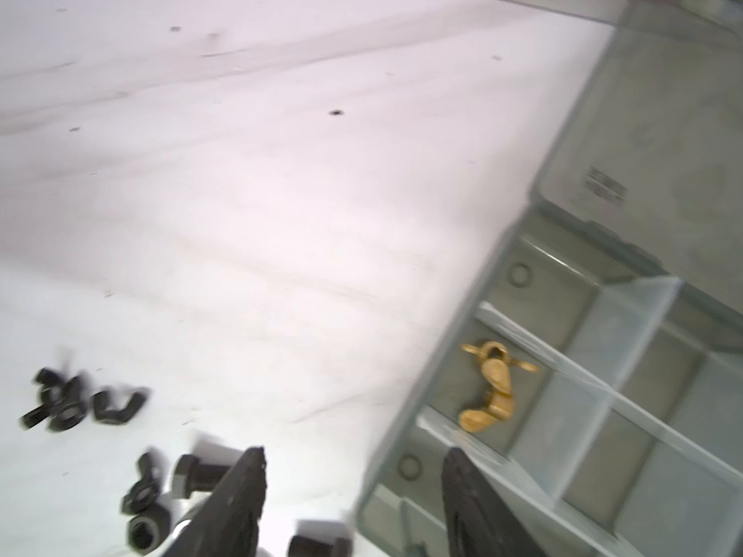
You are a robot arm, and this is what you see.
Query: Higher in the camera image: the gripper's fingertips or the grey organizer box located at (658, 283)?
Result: The grey organizer box located at (658, 283)
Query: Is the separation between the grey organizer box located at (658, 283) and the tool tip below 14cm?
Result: No
